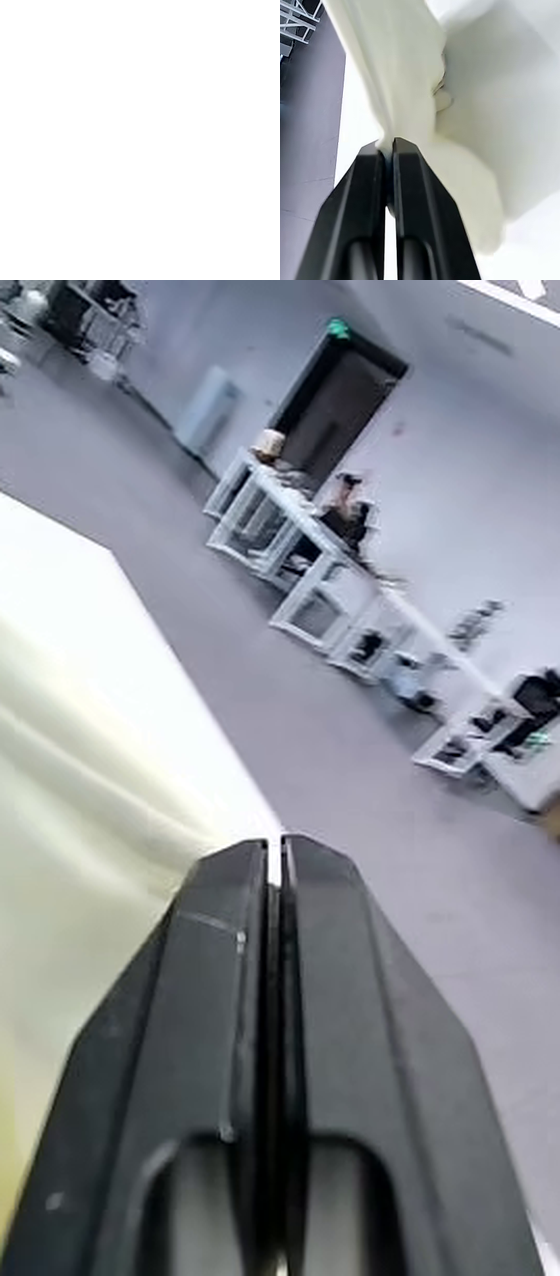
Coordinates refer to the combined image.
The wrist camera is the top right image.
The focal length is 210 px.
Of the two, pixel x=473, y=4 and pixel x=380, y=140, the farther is pixel x=473, y=4.
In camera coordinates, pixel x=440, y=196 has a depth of 6.3 centimetres.
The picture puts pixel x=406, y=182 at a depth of 6.4 centimetres.
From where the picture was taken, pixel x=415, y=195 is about 6.1 centimetres away.
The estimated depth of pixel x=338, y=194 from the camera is 6.0 centimetres.
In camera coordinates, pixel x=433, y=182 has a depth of 6.6 centimetres.
